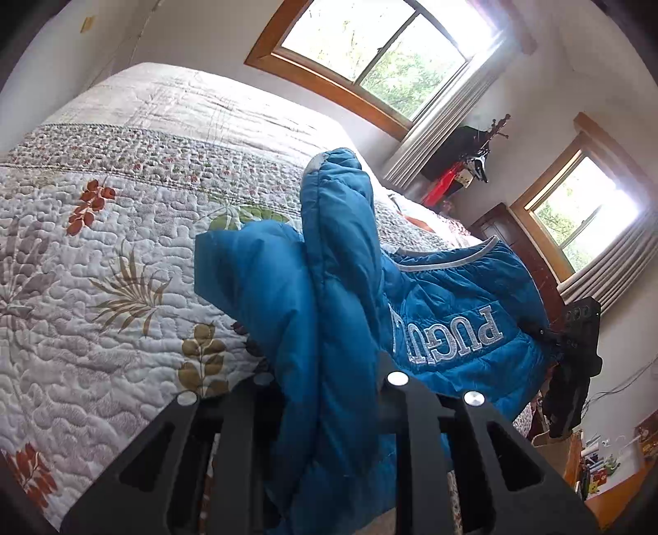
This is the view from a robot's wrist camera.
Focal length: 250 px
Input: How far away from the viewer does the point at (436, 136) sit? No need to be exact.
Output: About 1.85 m.
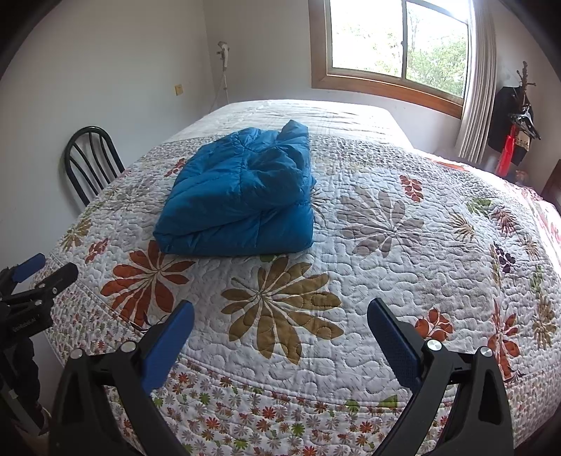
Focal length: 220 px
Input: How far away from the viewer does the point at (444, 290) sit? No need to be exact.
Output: About 0.23 m.
